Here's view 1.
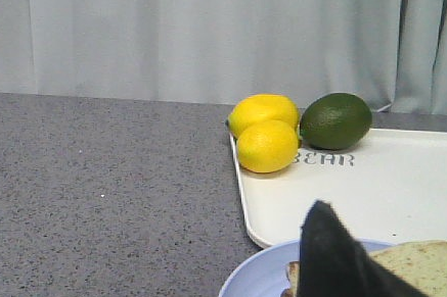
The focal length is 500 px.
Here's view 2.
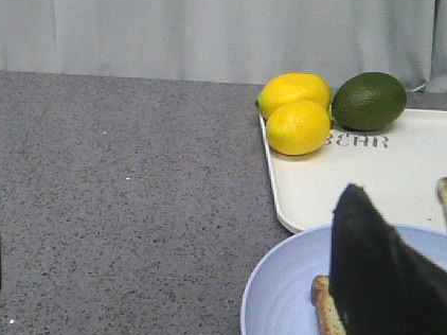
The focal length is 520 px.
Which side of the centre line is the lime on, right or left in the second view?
right
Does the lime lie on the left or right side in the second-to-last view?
right
